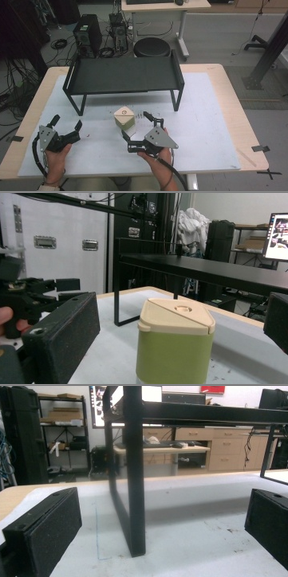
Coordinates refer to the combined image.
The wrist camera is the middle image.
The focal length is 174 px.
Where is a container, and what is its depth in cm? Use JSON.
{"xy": [175, 348], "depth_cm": 12.4}
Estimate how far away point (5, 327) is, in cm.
24.1
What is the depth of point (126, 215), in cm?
117.8
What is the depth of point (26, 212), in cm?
135.0
